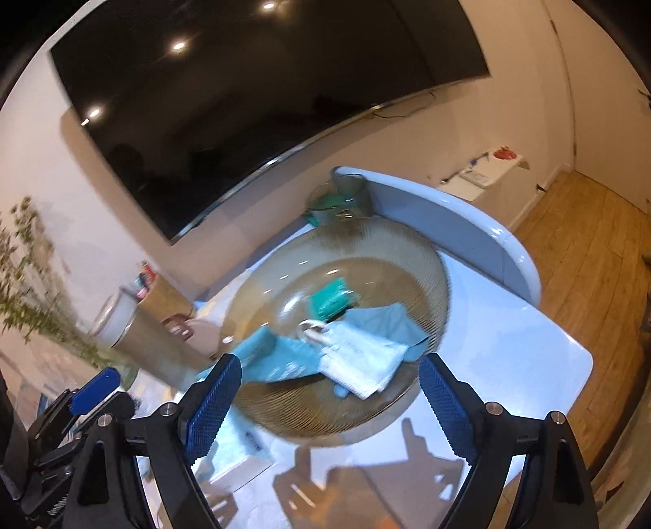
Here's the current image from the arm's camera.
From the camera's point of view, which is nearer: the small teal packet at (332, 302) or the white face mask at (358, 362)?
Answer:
the white face mask
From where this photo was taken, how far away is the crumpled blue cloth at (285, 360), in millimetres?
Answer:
244 millimetres
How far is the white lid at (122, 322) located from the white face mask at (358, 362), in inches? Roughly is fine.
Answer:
10 inches
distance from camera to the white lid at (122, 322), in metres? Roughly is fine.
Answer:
0.20 metres
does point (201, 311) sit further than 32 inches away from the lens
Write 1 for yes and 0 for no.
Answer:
0
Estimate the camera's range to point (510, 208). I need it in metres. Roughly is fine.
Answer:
0.98 metres
